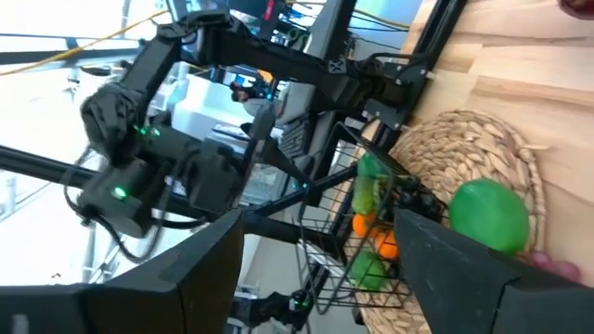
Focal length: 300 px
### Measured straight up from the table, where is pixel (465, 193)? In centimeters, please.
7 centimetres.

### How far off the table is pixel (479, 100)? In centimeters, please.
0 centimetres.

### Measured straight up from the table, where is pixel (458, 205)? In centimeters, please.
7 centimetres.

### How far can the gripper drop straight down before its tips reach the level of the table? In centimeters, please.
28 centimetres.

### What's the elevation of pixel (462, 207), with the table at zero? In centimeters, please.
7 centimetres.

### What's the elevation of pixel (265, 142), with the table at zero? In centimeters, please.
28 centimetres.

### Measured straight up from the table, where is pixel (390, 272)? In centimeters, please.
4 centimetres.

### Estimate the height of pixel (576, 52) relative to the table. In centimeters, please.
0 centimetres.

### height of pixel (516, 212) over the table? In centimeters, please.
5 centimetres.

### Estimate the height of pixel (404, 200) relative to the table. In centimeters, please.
10 centimetres.

